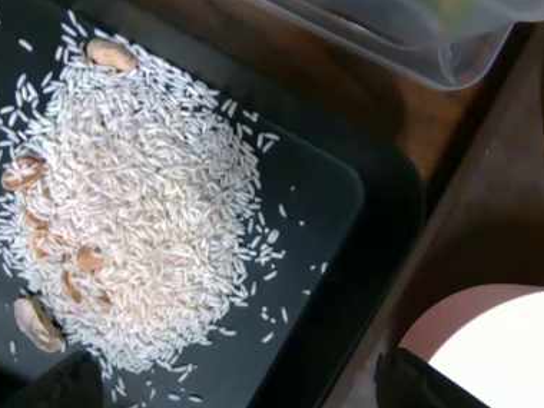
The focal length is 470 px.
State the lateral offset of the container seen at (x=421, y=9) with respect to the gripper tips. Give it in metres. Leave out the unit. Use signs: + is right. 0.072
What is the forward (approach-axis) distance from the jaw tips to the container seen at (x=421, y=9) (metres)? Leave out the unit. 0.123
State the up/down offset of the container seen at (x=421, y=9) from the gripper's pointing line in the gripper's own frame. Give it in metres. Leave out the unit. Count down as positive. -0.063
